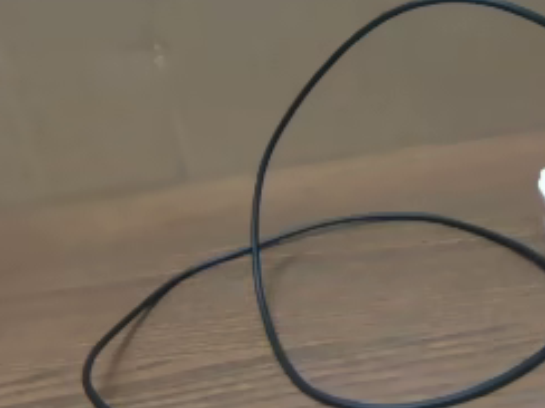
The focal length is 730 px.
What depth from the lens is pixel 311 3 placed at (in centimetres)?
58.1

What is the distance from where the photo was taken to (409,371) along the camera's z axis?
1.228 feet

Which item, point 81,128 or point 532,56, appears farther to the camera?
point 81,128

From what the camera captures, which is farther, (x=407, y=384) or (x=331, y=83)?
(x=331, y=83)

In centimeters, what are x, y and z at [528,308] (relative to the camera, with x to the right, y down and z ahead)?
(13.9, 5.7, 39.6)

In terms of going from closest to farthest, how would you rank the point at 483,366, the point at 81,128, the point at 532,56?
the point at 483,366
the point at 532,56
the point at 81,128

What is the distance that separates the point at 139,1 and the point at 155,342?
0.298 meters

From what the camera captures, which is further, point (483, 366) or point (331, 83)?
point (331, 83)

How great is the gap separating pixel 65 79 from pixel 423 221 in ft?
1.112

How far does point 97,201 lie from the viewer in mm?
657

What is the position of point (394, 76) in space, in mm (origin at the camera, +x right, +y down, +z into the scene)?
(101, -106, 601)

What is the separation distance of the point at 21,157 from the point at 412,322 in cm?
42.5

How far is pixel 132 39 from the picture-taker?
61.3 cm

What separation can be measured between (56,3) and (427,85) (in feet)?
1.048

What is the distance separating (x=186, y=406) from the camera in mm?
387

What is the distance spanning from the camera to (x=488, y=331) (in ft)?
1.270

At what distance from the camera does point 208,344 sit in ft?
1.414

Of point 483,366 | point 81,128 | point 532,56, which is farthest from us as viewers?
point 81,128

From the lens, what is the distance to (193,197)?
0.622m

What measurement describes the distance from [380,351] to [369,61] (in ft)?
0.933

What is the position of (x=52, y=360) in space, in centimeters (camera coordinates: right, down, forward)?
(-13.7, 9.7, 45.3)

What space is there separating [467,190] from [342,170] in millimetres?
114

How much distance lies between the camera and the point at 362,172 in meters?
0.595
